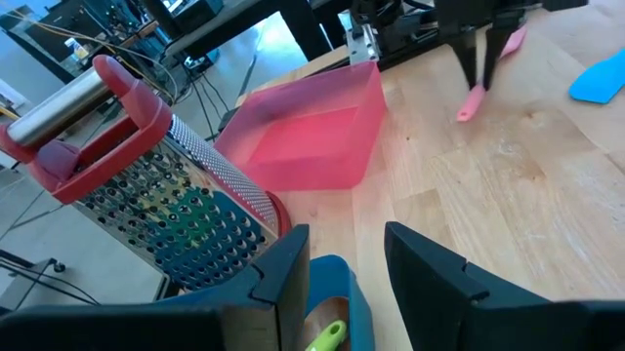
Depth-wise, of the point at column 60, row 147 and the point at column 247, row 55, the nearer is the point at column 60, row 147.
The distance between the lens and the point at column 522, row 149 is 12.1 inches.
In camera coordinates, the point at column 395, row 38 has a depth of 20.4 inches.
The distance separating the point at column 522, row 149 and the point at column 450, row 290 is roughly 12.1 inches.
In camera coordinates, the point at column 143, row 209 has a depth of 10.7 inches.
